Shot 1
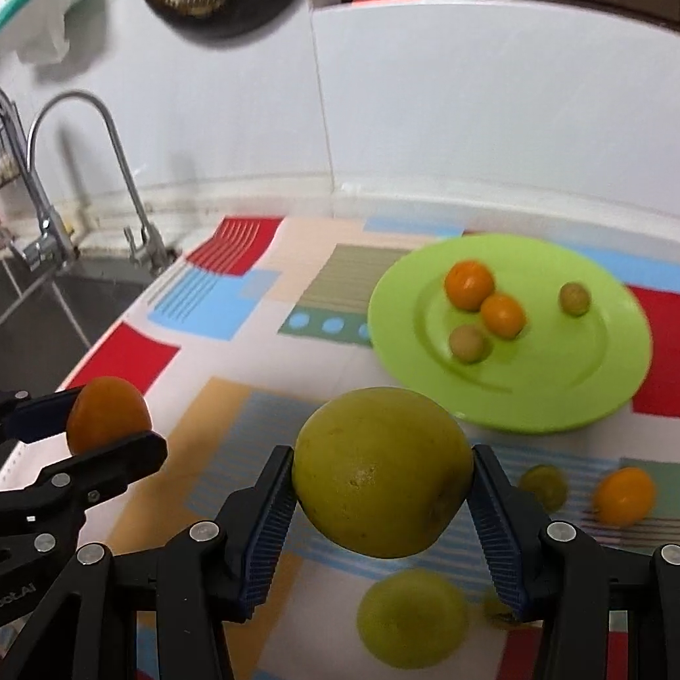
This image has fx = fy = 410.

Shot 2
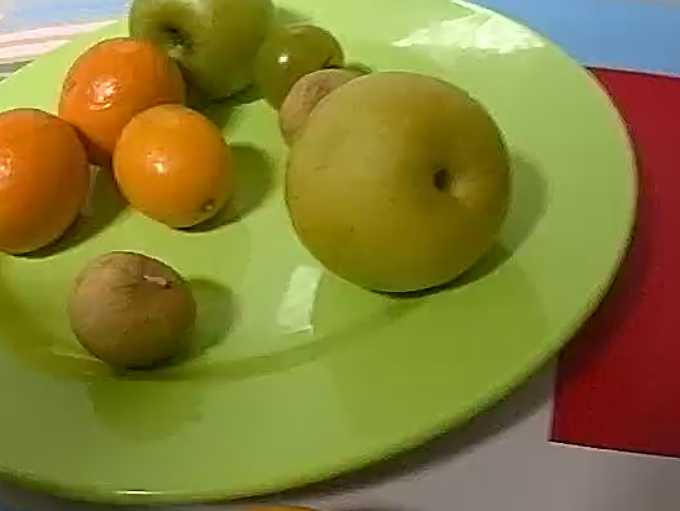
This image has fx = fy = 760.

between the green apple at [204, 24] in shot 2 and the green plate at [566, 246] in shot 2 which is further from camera green apple
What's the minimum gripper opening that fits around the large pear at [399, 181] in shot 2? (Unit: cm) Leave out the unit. 4.9
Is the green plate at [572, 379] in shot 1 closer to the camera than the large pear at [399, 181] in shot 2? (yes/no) no
